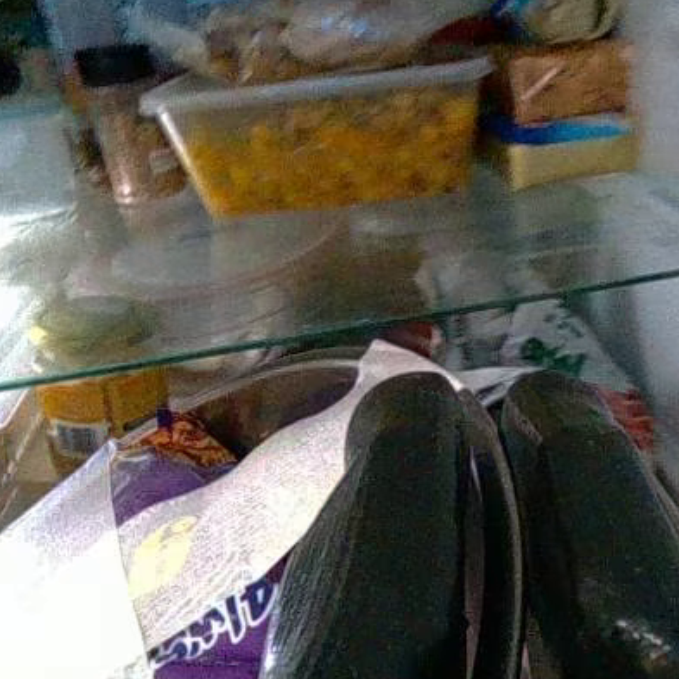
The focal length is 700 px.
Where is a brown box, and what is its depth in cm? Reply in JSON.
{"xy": [576, 78], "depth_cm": 34.2}
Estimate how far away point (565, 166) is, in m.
0.35
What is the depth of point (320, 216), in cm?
35.0
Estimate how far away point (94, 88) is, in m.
0.37
